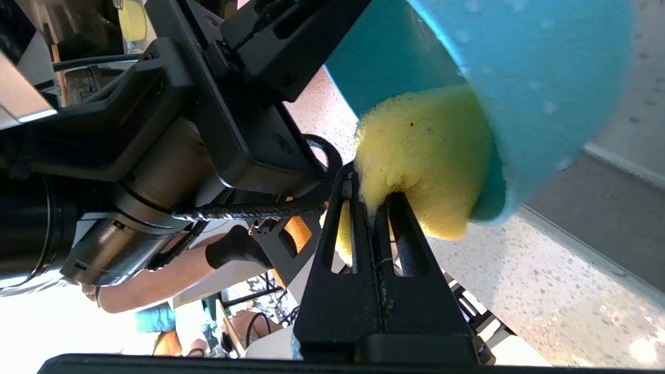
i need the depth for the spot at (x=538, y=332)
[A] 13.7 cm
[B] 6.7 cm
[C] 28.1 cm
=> C
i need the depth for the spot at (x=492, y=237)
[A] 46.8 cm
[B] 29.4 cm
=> B
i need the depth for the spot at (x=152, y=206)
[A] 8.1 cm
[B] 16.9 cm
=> B
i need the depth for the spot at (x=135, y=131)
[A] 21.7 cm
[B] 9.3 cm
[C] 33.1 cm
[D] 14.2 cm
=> D
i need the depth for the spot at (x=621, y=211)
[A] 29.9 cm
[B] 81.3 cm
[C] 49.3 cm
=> A
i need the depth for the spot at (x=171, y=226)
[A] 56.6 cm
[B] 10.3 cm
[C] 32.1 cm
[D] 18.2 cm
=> D
